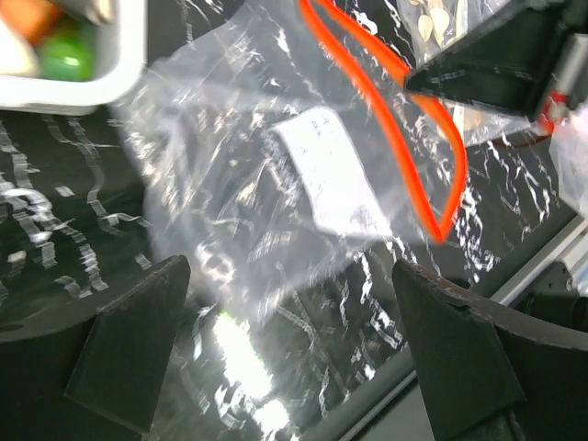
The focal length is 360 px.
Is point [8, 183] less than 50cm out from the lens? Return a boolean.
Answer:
true
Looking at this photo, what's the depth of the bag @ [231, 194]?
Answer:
34cm
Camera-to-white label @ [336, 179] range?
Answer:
39cm
